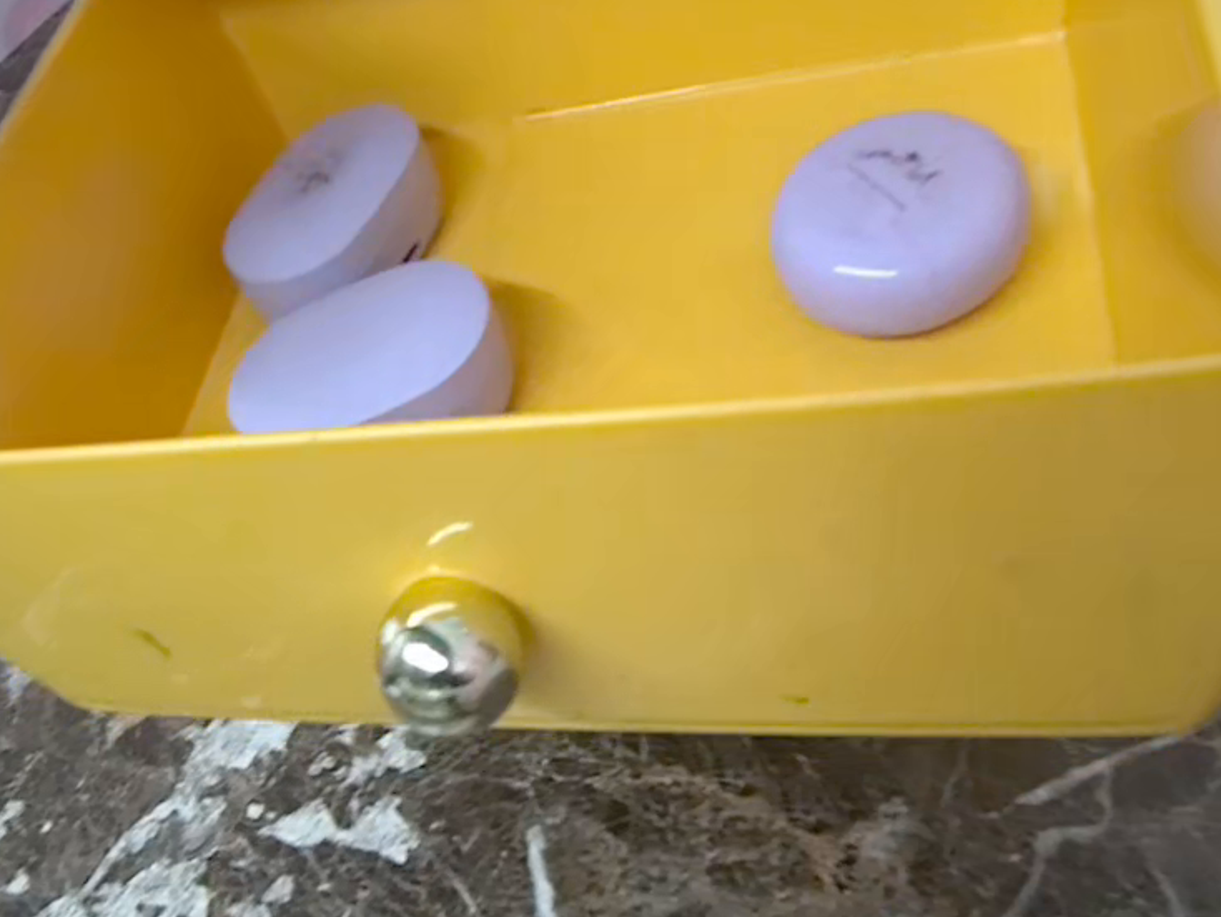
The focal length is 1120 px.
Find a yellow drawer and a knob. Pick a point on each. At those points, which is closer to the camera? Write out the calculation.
Yellow drawer: pixel (988, 526), depth ≈ 13.5 cm
Knob: pixel (456, 638), depth ≈ 16.0 cm
Compare the depths: 13.5 < 16.0
Answer: yellow drawer
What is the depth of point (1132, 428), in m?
0.119
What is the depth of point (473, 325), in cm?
22.9
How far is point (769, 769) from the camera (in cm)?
28.7
